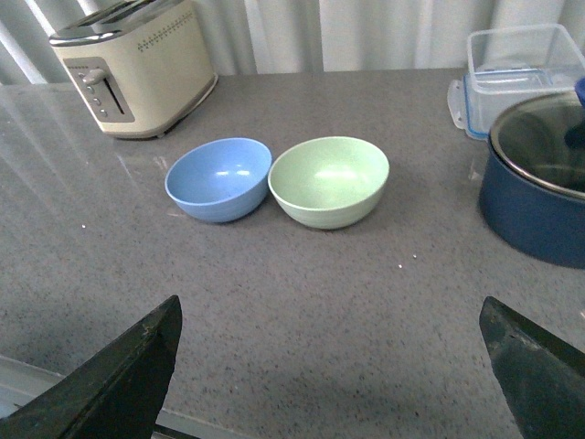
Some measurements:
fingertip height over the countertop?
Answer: 0.213 m
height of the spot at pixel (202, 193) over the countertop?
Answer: 0.017 m
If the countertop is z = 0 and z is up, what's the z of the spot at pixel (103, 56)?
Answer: 0.151 m
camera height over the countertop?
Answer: 0.299 m
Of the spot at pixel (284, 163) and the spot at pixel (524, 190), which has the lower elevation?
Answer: The spot at pixel (284, 163)
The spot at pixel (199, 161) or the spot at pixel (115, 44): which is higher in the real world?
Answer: The spot at pixel (115, 44)
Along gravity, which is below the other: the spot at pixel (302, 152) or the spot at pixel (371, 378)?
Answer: The spot at pixel (371, 378)
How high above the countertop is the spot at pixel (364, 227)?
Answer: 0.000 m
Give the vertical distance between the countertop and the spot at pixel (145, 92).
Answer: 0.083 m
